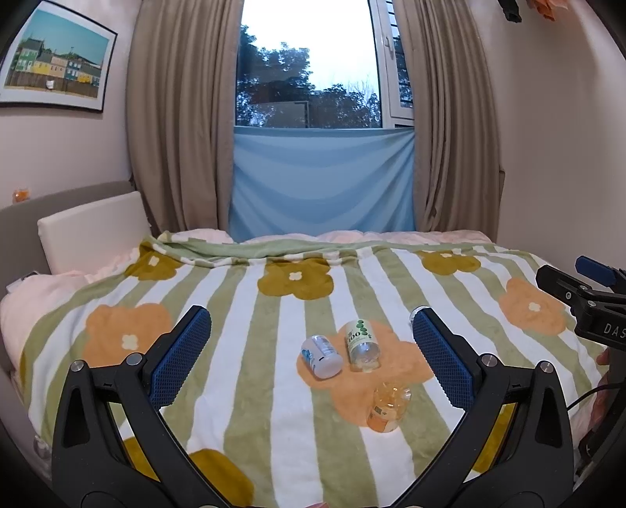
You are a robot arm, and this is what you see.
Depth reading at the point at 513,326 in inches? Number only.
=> 18
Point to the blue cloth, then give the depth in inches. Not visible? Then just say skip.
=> 322,183, 52 inches
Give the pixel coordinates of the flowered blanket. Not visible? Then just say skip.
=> 273,421
